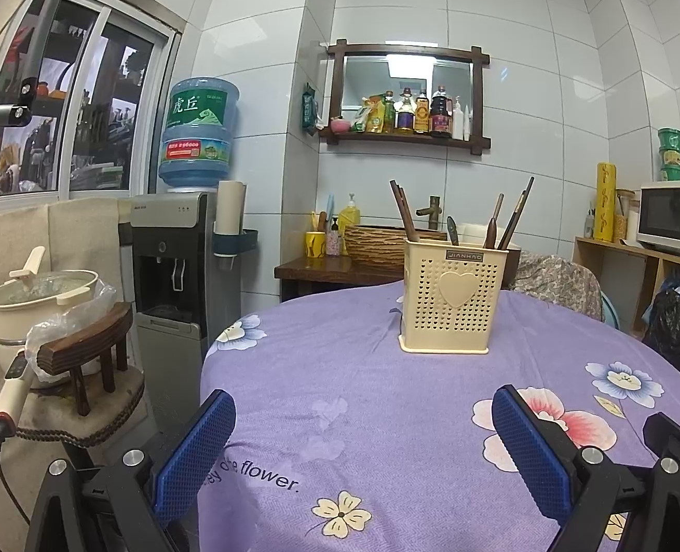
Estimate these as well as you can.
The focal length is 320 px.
How far does point x=518, y=498 lie from the point of view of this shot (cm)? Roughly is fine.
17 centimetres
How far does point x=194, y=294 lie from the point of view of this shot (cm)? Roughly is fine.
94 centimetres
How far does point x=194, y=340 lie from the point of view of this shot (cm)? Roughly is fine.
94 centimetres
